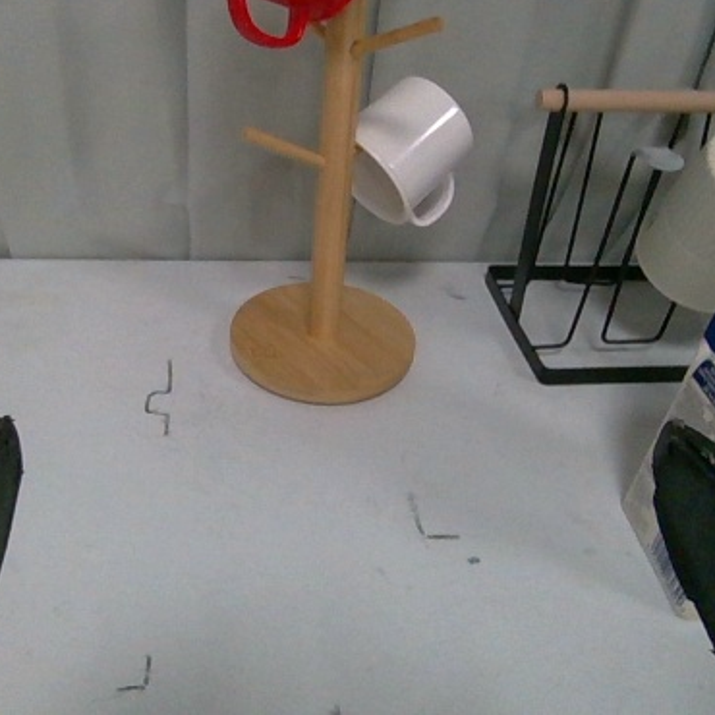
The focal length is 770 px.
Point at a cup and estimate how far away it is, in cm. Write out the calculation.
Pixel: (412, 136)
Edges: (384, 220), (432, 82)
Span in pixels = √((432 - 384)² + (220 - 82)²) = 146 px
Actual span ≈ 9.3 cm
Distance = focal length × actual span / span in pixels = 770 × 9.3 / 146 = 49.0 cm
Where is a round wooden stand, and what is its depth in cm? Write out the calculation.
Pixel: (343, 368)
Edges: (230, 343), (414, 343)
Span in pixels = 414 - 230 = 184 px
Actual span ≈ 12.5 cm
Distance = focal length × actual span / span in pixels = 770 × 12.5 / 184 = 52.3 cm
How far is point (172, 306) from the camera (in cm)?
58.6
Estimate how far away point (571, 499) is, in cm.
42.9
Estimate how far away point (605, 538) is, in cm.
40.6
